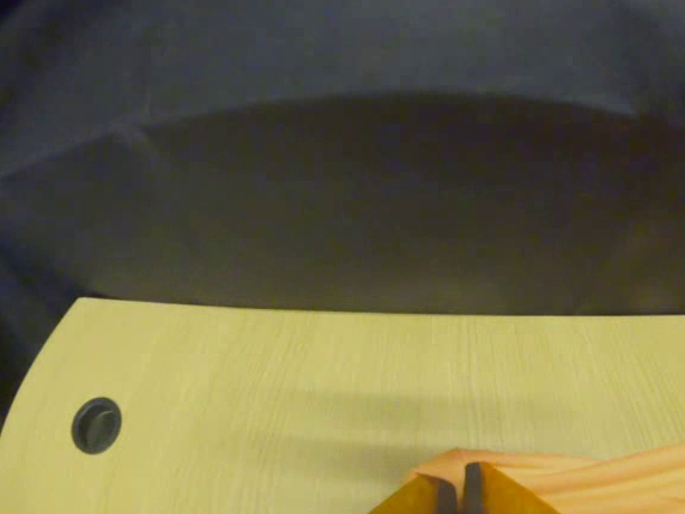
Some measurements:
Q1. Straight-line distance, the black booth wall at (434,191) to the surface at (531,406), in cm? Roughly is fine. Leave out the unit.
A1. 19

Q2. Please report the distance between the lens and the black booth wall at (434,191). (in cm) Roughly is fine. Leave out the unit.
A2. 24

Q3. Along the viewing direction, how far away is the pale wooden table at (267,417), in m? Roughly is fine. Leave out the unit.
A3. 0.26

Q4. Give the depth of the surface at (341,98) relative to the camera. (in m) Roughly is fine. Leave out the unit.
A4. 0.21

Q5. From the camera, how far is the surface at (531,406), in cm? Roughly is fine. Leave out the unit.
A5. 23

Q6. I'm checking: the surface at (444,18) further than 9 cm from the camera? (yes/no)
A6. Yes.

